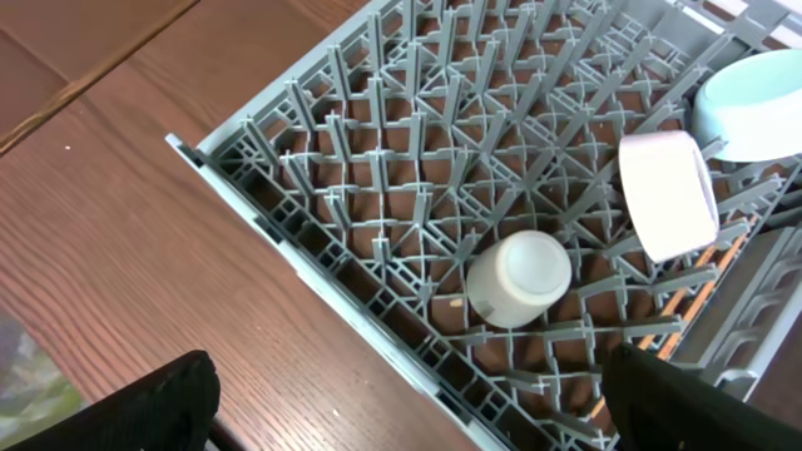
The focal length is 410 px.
**Question:** Relative to the hand, does the cup at pixel (519, 273) fall on the left or right?
**Answer:** Right

**Question:** Along the approach axis only, how far from the fingertips to the cup at pixel (519, 273)? Roughly is fine.
**Answer:** 7 inches

